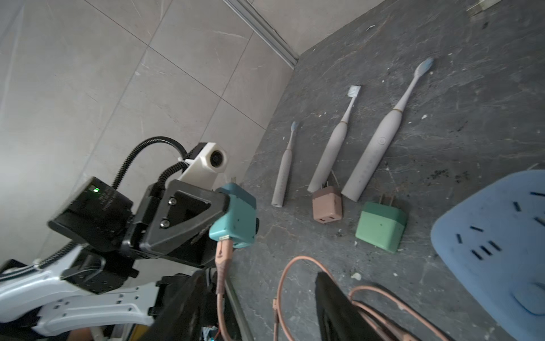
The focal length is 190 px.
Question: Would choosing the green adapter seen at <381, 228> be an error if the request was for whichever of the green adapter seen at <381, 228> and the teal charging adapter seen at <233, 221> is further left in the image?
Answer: yes

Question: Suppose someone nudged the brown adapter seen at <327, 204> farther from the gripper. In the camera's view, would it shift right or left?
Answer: right

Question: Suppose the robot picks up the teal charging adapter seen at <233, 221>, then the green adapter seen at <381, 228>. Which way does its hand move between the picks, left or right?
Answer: right

